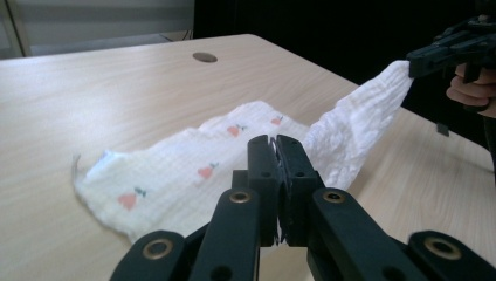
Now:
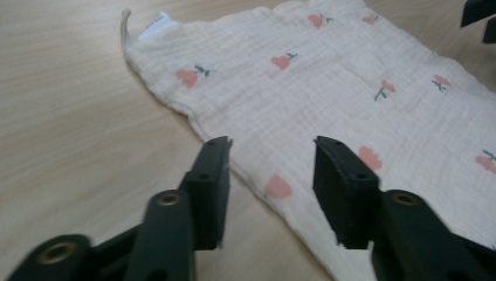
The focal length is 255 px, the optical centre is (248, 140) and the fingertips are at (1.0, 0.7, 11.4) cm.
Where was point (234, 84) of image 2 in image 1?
[167, 199]
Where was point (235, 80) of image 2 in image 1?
[168, 195]
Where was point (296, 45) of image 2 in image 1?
[218, 155]
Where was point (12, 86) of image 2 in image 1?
out of view
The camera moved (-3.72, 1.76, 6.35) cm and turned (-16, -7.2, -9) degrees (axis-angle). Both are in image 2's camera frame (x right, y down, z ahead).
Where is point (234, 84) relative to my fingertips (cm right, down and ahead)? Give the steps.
Same point in image 1: (167, 199)
Lens distortion: small
Corrected for the turn = (167, 199) rotated by (16, 7.2, 9) degrees = (200, 116)
Shift in x = 200 − 234 = -34 px
Pixels from centre = 200 − 248 = -48 px
Depth = (focal length × move right − pixels from centre × move ahead) ÷ shift = (255 × (-3.72) − (-48) × 6.35) ÷ (-34) = (-948.6 − (-304.8)) ÷ (-34) = -643.8 ÷ (-34) = 18.9 cm
Right of the camera = (x − centre x) × depth ÷ focal length = (234 − 248) × 18.9 ÷ 255 = -1.0 cm
Down from the camera = (y − centre y) × depth ÷ focal length = (84 − 140) × 18.9 ÷ 255 = -4.2 cm
Offset = (right, down, depth) − fingertips = (-1.0, -4.2, 18.9) − (1.0, 0.7, 11.4) = (-2.0, -4.9, 7.5) cm
Is that point where the fingertips would close? no
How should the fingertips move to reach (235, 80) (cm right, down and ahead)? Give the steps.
Same point in image 1: (168, 195)
Lens distortion: small
Corrected for the turn = (168, 195) rotated by (16, 7.2, 9) degrees = (201, 112)
Shift in x = 201 − 235 = -34 px
Pixels from centre = 201 − 248 = -47 px
Depth = (focal length × move right − pixels from centre × move ahead) ÷ shift = (255 × (-3.72) − (-47) × 6.35) ÷ (-34) = (-948.6 − (-298.45)) ÷ (-34) = -650.15 ÷ (-34) = 19.1 cm
Right of the camera = (x − centre x) × depth ÷ focal length = (235 − 248) × 19.1 ÷ 255 = -1.0 cm
Down from the camera = (y − centre y) × depth ÷ focal length = (80 − 140) × 19.1 ÷ 255 = -4.5 cm
Offset = (right, down, depth) − fingertips = (-1.0, -4.5, 19.1) − (1.0, 0.7, 11.4) = (-2.0, -5.2, 7.7) cm
Is that point where the fingertips would close? no
